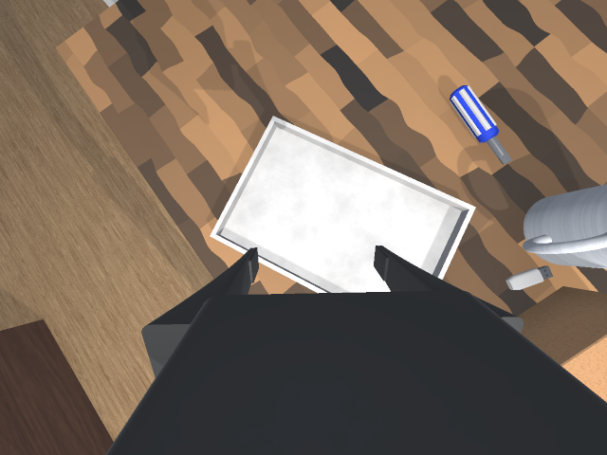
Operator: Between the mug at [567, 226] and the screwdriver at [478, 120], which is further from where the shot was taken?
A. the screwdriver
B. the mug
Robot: A
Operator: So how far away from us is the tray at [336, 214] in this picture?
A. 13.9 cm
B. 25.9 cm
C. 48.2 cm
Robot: B
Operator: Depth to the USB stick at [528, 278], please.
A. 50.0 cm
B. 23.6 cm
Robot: B
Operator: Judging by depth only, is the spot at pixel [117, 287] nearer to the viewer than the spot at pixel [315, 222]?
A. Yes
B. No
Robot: B
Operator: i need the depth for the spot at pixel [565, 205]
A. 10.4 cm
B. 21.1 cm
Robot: B
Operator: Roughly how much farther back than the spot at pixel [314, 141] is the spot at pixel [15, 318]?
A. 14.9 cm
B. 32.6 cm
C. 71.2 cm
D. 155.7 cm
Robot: C
